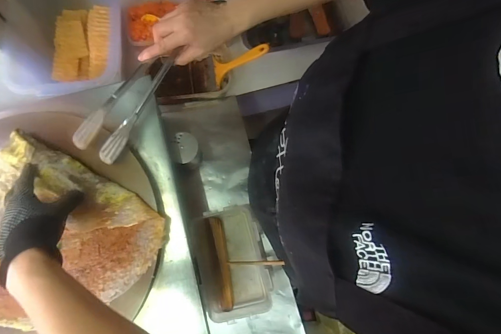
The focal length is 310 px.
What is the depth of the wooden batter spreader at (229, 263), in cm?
57.9
